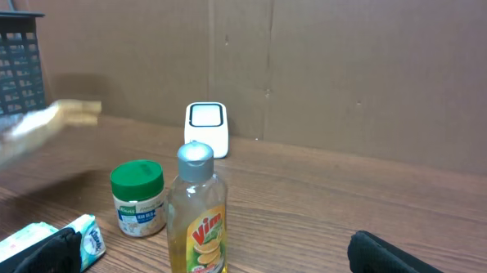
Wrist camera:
Q: How far does the hand have to reach forward to get level with the bottle at (196,197)?
A: around 11.7 centimetres
Q: aim check on the bottle at (196,197), tolerance 3.5 centimetres
A: no
